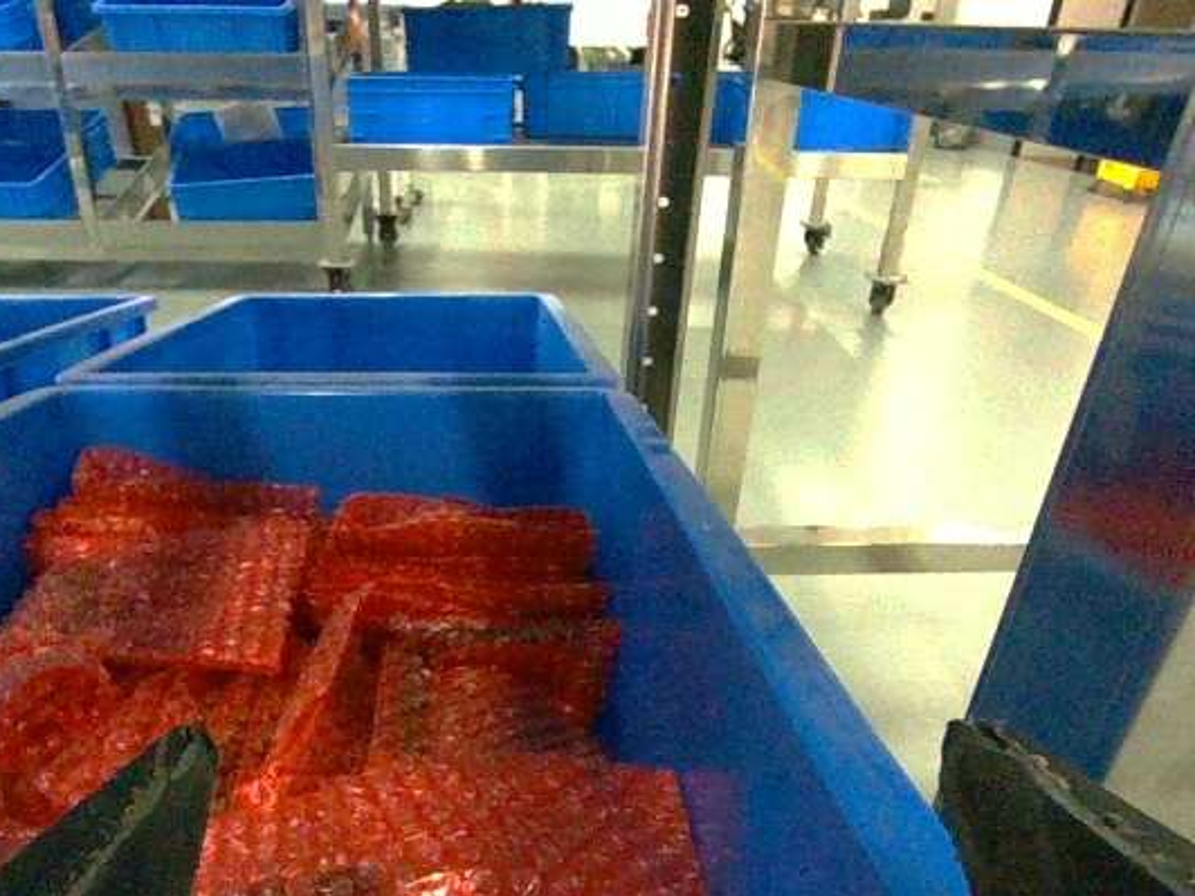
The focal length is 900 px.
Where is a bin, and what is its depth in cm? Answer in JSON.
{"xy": [259, 337], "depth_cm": 95.1}
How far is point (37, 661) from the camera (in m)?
0.335
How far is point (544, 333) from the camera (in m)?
0.883
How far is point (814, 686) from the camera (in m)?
0.216
